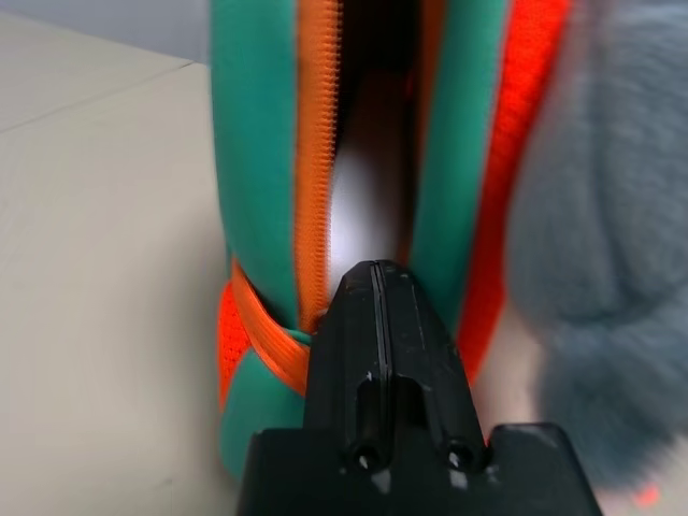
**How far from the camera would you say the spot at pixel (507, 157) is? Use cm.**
Somewhere near 9.8 cm.

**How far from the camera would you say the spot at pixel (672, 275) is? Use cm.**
Somewhere near 7.6 cm.

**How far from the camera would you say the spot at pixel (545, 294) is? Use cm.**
Somewhere near 9.6 cm.

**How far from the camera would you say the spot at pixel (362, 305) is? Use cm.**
Somewhere near 10.0 cm.

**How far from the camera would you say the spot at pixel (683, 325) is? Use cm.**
Somewhere near 7.4 cm.

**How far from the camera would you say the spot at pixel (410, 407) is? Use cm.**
Somewhere near 7.8 cm.

